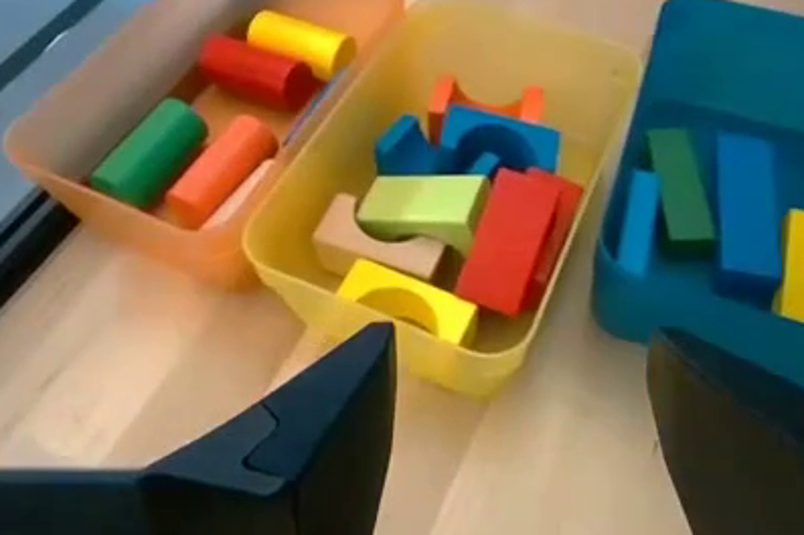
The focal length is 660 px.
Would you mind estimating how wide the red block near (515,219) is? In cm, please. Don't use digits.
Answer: Three centimetres
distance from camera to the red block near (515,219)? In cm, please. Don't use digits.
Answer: Twenty-nine centimetres
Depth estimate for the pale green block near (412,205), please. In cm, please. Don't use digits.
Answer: Thirty-one centimetres
